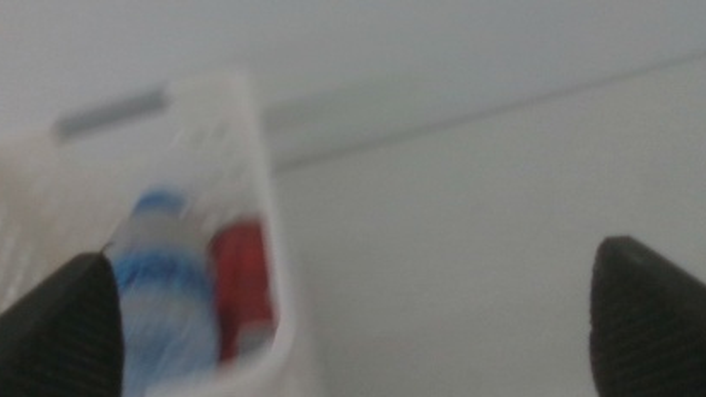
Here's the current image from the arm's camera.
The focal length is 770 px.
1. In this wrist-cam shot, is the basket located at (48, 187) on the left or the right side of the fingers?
left
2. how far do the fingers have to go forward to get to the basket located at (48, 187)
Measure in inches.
13.2 inches.
